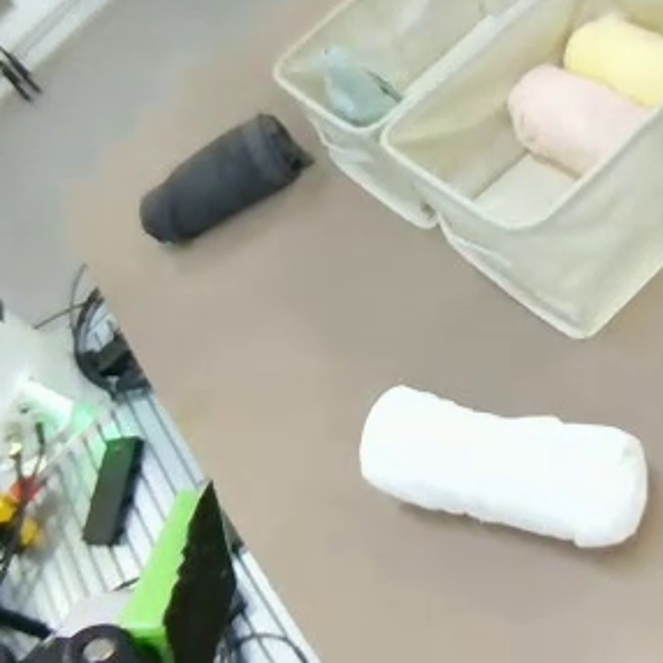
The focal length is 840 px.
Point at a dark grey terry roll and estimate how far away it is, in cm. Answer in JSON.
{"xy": [246, 163], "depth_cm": 94.9}
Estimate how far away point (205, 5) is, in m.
3.553
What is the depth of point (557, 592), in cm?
57.8
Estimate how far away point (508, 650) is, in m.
0.567
